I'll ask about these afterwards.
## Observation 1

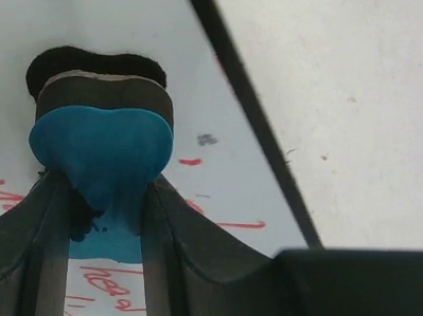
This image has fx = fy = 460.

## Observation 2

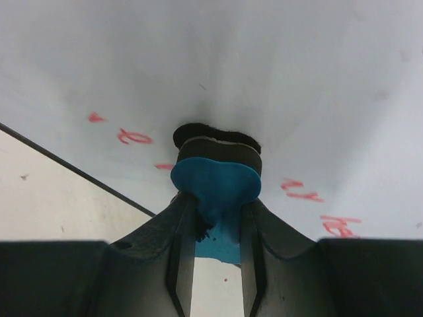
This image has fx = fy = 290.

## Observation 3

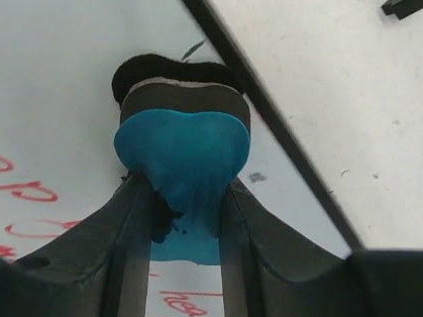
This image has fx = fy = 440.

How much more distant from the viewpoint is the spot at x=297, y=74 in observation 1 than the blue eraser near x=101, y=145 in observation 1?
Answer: ~21.6 centimeters
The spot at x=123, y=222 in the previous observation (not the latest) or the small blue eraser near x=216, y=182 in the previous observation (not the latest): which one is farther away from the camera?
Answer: the spot at x=123, y=222 in the previous observation (not the latest)
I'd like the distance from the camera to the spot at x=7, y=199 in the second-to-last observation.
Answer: ~21.8 centimeters
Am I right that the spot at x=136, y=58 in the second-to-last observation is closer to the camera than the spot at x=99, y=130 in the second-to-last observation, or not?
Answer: yes
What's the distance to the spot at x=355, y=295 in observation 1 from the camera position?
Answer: ~3.5 centimeters
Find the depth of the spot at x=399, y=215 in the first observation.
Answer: ~40.8 centimeters
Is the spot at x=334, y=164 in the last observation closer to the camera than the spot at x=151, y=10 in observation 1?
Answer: no
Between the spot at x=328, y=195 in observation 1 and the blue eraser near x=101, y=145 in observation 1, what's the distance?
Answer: ~28.5 centimeters
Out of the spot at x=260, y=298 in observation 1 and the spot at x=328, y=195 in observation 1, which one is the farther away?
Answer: the spot at x=328, y=195 in observation 1
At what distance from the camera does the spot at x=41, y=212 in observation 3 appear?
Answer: ~17.7 centimeters
